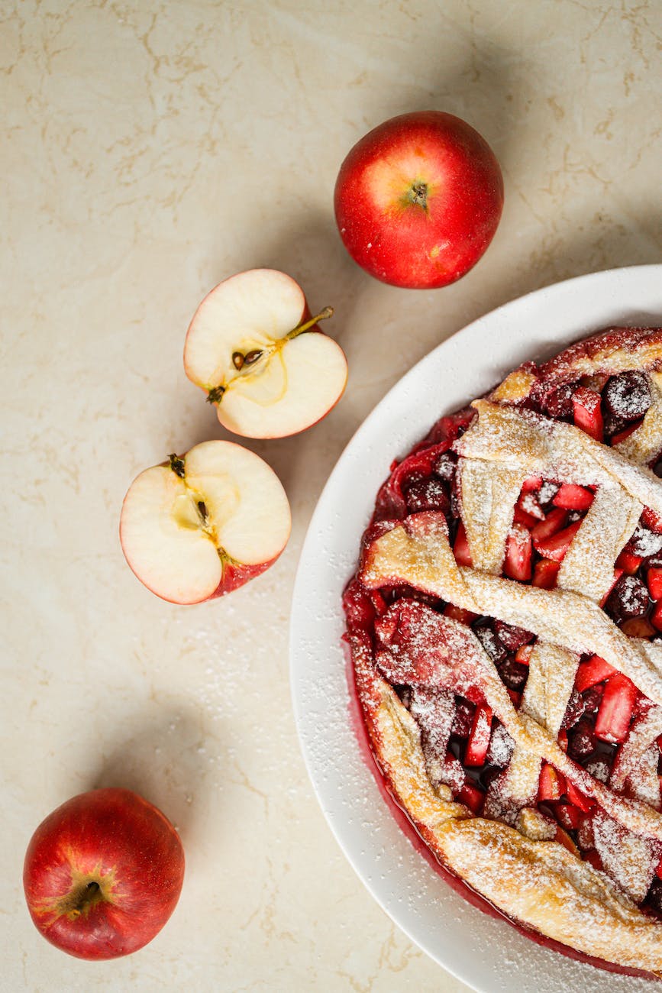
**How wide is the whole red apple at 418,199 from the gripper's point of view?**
My estimate is 71 mm.

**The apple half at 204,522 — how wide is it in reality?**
About 68 mm.

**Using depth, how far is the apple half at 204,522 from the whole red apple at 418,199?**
Looks like 151 mm.

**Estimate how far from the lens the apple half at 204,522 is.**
It's about 468 mm away.

